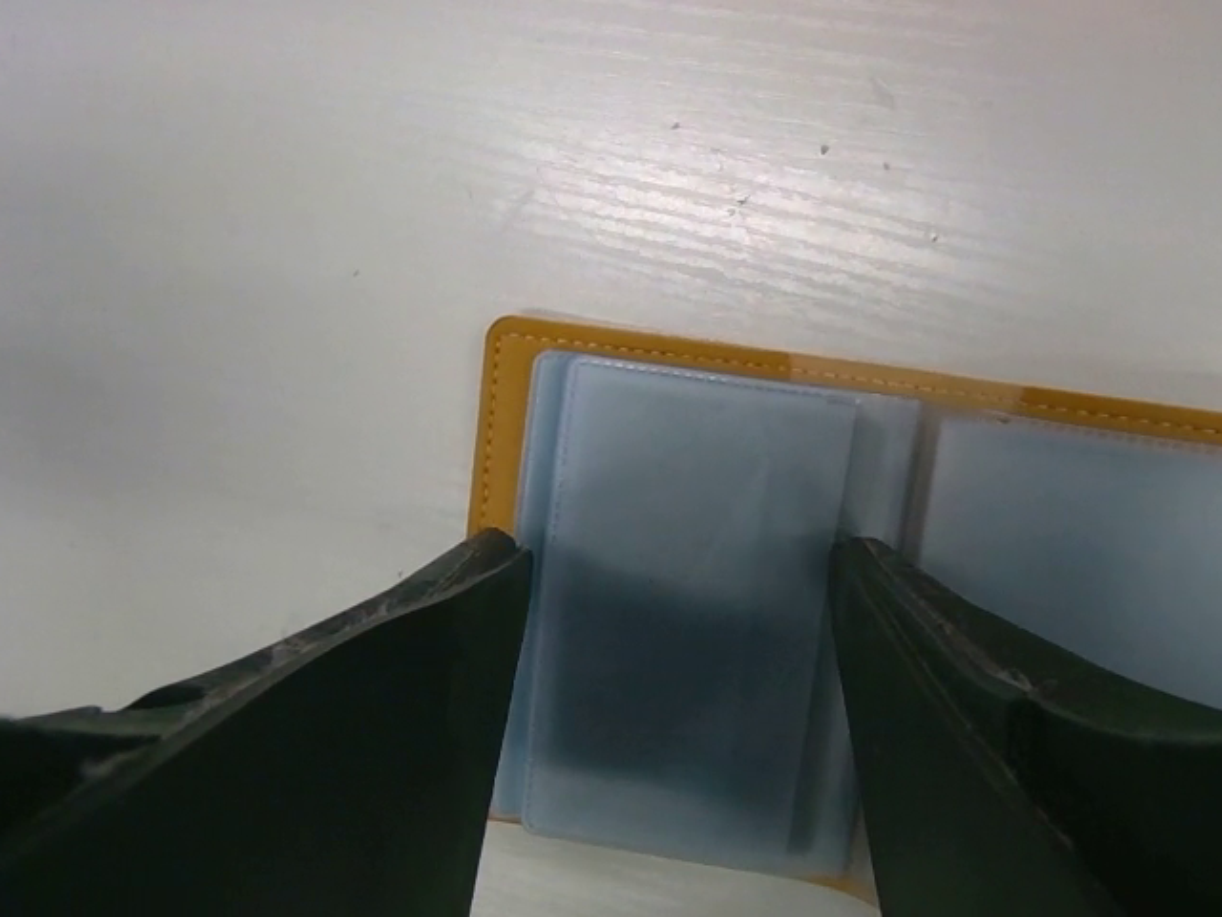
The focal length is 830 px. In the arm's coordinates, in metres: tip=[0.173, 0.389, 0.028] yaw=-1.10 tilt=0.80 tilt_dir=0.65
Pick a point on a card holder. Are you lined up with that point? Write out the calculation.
Card holder: at (1177, 535)
Where the gripper would land if lowered straight down: (684, 547)
Gap right in the picture ~ 0.089 m
Gap up in the picture ~ 0.004 m
Picture right, in the arm's axes = (cos(yaw), sin(yaw)) = (cos(-1.10), sin(-1.10)) = (0.454, -0.891)
Picture up, in the arm's axes = (-sin(yaw), cos(yaw)) = (0.891, 0.454)
Move = gap right * picture right + gap up * picture up = 0.089 * (0.454, -0.891) + 0.004 * (0.891, 0.454) = (0.044, -0.077) m
New position = tip + move = (0.173, 0.389) + (0.044, -0.077) = (0.217, 0.312) m
Length of the move = sqrt(0.044**2 + (-0.077)**2) = 0.089 m
Lined up (within 0.02 m)? 0.089 >= 0.02, so no
